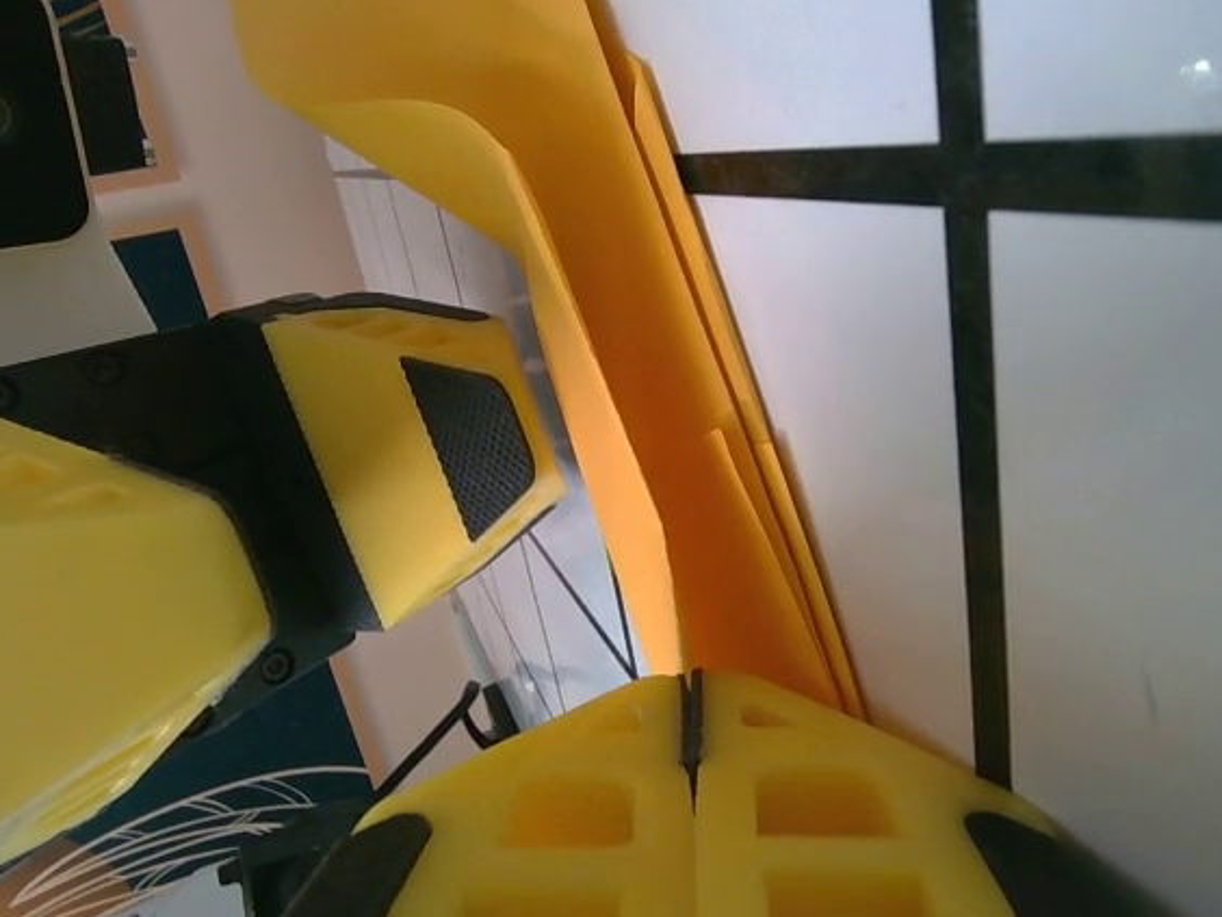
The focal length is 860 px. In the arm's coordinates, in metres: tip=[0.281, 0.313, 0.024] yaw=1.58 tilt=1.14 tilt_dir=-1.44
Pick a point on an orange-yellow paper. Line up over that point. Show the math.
Orange-yellow paper: pixel (456, 70)
Spot straight below the gripper: (796, 680)
Gap right in the image ≈ -0.072 m
Gap up in the image ≈ 0.056 m
Image right, in the arm's axes = (cos(yaw), sin(yaw)) = (cos(1.58), sin(1.58)) = (-0.009, 1.000)
Image up, in the arm's axes = (-sin(yaw), cos(yaw)) = (-1.000, -0.009)
Move = gap right × image right + gap up × image up = -0.072 × (-0.009, 1.000) + 0.056 × (-1.000, -0.009) = (-0.055, -0.073) m
New position = tip + move = (0.281, 0.313) + (-0.055, -0.073) = (0.226, 0.240) m
Distance to move = √((-0.055)² + (-0.073)²) = 0.091 m
Lined up before moving (within 0.02 m)? 0.091 ≥ 0.02, so no
